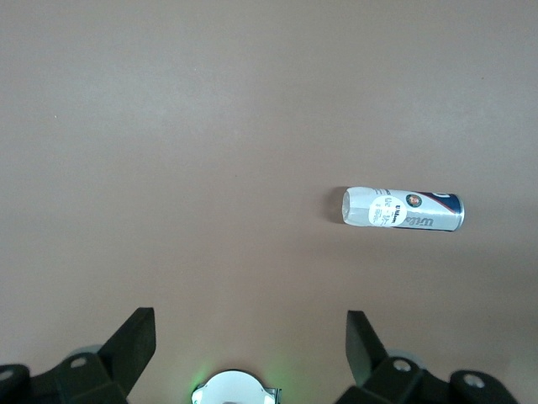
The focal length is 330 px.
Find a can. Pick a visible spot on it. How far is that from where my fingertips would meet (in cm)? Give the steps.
Where the fingertips would meet: pixel (251, 328), depth ≈ 16.4 cm
Can: pixel (366, 206), depth ≈ 59.5 cm
Ahead = object depth - fingertip depth = 59.5 - 16.4 = 43.1 cm
Right of the fingertips ≈ 18.4 cm
Down from the fingertips ≈ -6.0 cm
Straight-line distance = √(ahead² + right² + down²) = √(43.1² + 18.4² + (-6.0)²) = 47.2 cm
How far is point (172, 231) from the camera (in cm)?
67.3
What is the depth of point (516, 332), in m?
0.72
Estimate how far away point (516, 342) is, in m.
0.73
